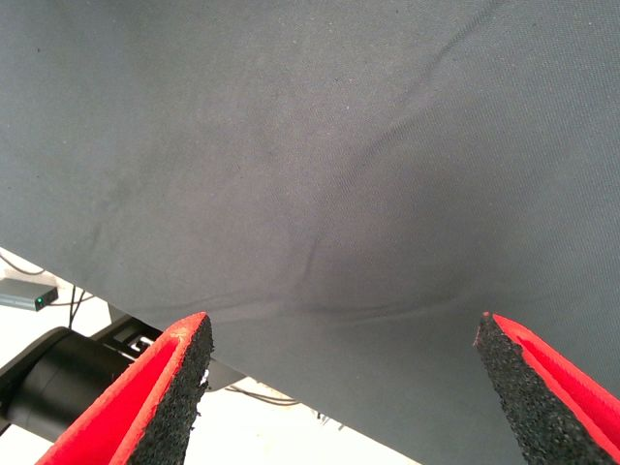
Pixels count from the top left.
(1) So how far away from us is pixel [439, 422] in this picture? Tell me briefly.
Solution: Roughly 23.3 cm.
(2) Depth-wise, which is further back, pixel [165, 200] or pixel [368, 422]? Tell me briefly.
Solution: It would be pixel [368, 422].
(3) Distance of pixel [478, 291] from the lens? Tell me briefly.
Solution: It's 20.1 cm away.
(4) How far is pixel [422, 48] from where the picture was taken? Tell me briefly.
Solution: Looks like 16.6 cm.
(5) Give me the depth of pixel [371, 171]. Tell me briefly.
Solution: 18.7 cm, roughly.
